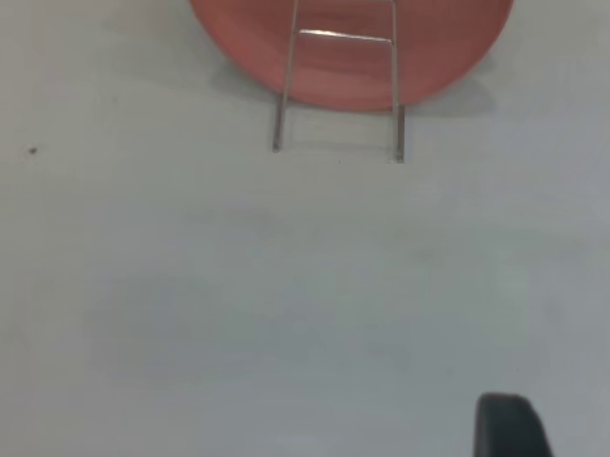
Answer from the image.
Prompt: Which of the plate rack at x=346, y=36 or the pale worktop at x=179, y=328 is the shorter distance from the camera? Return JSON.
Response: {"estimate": "pale worktop"}

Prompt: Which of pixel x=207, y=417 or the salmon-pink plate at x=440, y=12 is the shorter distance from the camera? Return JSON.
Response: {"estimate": "pixel x=207, y=417"}

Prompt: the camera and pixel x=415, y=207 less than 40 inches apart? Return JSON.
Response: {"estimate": true}

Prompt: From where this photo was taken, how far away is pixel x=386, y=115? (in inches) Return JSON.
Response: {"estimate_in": 22.4}

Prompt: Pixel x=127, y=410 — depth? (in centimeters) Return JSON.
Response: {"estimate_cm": 45.1}

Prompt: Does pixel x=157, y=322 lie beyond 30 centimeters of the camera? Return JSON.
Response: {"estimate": true}

